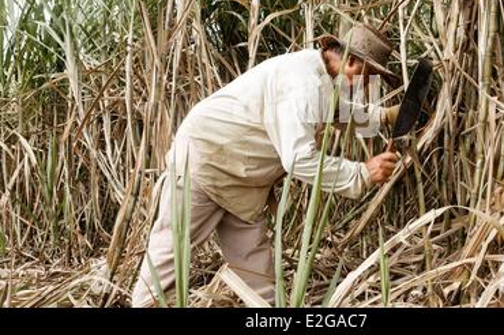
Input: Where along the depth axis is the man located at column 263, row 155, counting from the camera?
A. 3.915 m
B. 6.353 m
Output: A
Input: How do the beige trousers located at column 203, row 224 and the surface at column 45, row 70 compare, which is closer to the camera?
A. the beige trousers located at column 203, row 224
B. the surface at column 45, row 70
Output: A
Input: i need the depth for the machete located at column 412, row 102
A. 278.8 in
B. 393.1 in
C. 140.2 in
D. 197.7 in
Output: C
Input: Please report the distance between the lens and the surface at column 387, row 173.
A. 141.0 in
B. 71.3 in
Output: A
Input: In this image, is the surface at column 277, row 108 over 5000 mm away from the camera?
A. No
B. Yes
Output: A
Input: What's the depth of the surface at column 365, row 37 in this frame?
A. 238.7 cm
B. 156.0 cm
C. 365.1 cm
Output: C
